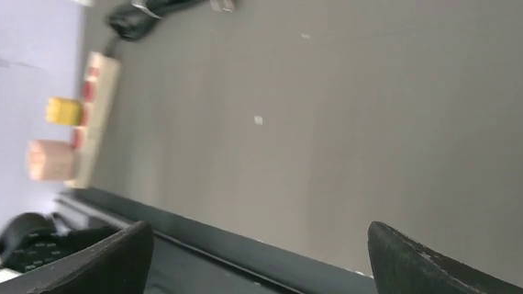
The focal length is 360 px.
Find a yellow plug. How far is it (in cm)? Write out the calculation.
Pixel: (63, 111)
Edge pixels: (62, 124), (66, 98)
Apparent size = sqrt((66 - 62)^2 + (124 - 98)^2) = 26 px
Physical size ≈ 4.4 cm
Distance = focal length * physical size / apparent size = 360 * 4.4 / 26 = 60.9 cm
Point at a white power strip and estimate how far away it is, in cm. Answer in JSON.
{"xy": [100, 82], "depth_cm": 58.5}
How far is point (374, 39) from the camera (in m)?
0.28
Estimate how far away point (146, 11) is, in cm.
47.3
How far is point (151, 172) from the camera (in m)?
0.51
